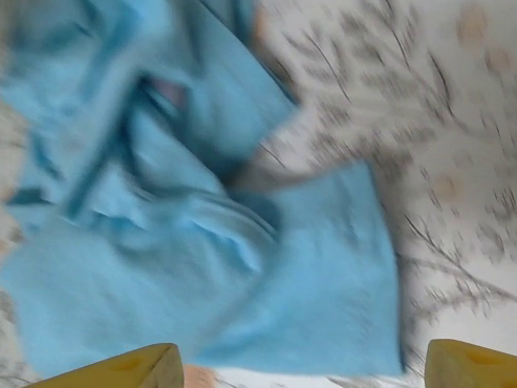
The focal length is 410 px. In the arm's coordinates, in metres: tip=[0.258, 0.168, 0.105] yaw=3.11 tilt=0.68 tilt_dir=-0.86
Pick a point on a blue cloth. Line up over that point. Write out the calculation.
Blue cloth: at (143, 252)
Where the gripper would land: (401, 298)
Offset right in the image ≈ -0.110 m
Offset up in the image ≈ 0.020 m
Image right, in the arm's axes = (cos(yaw), sin(yaw)) = (cos(3.11), sin(3.11)) = (-1.000, 0.032)
Image up, in the arm's axes = (-sin(yaw), cos(yaw)) = (-0.032, -1.000)
Move = offset right × image right + offset up × image up = -0.110 × (-1.000, 0.032) + 0.020 × (-0.032, -1.000) = (0.109, -0.024) m
Goal = tip + move = (0.258, 0.168) + (0.109, -0.024) = (0.367, 0.144) m
Distance to move = √(0.109² + (-0.024)²) = 0.112 m
Lined up to begin with (within 0.02 m)? 0.112 ≥ 0.02, so no
